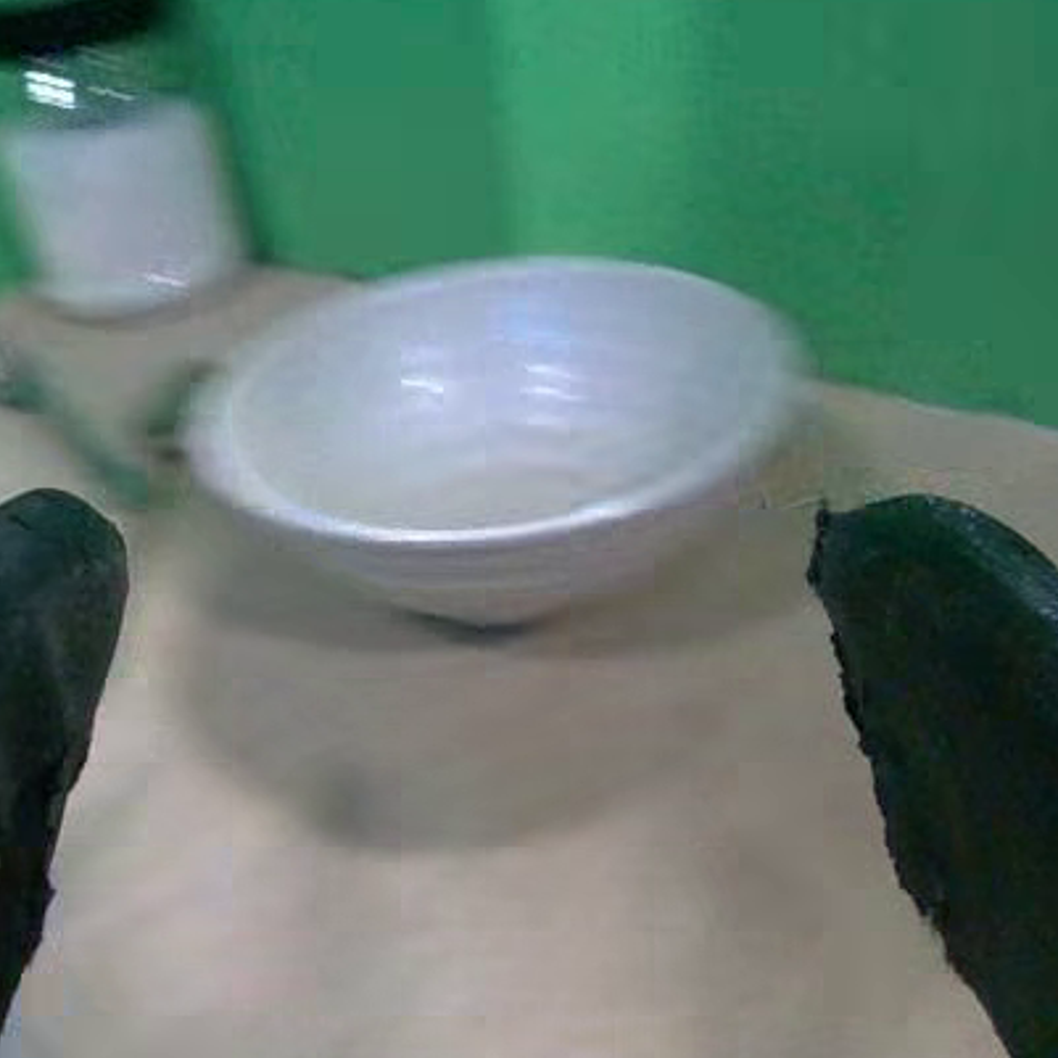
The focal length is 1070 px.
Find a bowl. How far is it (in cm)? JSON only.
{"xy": [486, 441], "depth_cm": 33.7}
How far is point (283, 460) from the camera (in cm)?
31.2
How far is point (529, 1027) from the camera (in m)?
0.193
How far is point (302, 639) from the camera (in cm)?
29.4
